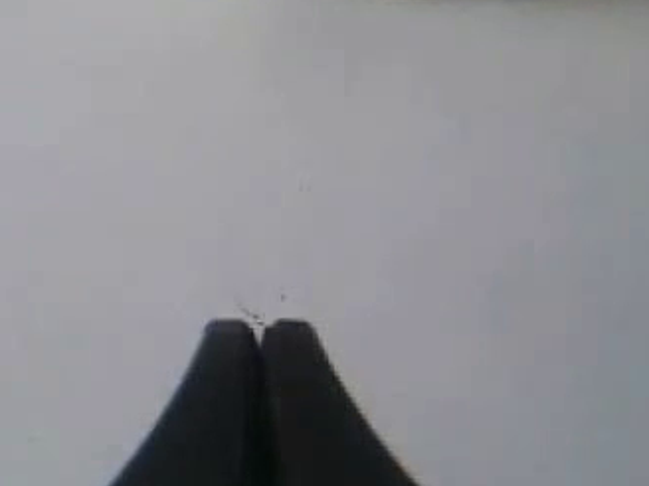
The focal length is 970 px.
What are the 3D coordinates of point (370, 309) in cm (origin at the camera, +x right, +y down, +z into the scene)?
(2.0, 2.8, 43.0)

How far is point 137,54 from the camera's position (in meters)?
0.513

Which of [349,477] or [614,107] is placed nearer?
[349,477]

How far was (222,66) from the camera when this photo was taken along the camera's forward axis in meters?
0.510

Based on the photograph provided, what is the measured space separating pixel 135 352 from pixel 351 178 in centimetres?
13.3

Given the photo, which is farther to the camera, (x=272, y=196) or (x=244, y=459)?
(x=272, y=196)

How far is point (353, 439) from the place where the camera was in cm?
9.1

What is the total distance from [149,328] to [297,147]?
0.121m

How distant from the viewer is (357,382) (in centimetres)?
41.1

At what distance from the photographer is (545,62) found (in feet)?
1.699

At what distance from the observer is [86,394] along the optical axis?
1.323 ft

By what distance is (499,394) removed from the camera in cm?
41.1

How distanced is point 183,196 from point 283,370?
1.198ft

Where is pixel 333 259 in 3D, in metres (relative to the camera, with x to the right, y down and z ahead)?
(0.004, 0.007, 0.444)

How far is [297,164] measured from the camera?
1.556ft

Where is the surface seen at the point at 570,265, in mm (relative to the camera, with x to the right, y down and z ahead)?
(108, 9, 447)

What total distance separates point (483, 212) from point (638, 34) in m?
0.153

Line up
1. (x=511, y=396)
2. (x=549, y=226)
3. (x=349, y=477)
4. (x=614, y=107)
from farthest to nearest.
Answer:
(x=614, y=107) → (x=549, y=226) → (x=511, y=396) → (x=349, y=477)

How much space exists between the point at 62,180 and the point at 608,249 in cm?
25.5

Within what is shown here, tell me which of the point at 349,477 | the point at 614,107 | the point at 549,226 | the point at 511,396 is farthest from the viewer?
the point at 614,107

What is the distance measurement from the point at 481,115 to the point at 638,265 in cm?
10.5

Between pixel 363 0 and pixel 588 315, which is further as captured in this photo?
pixel 363 0

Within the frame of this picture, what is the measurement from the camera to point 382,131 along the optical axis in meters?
0.488
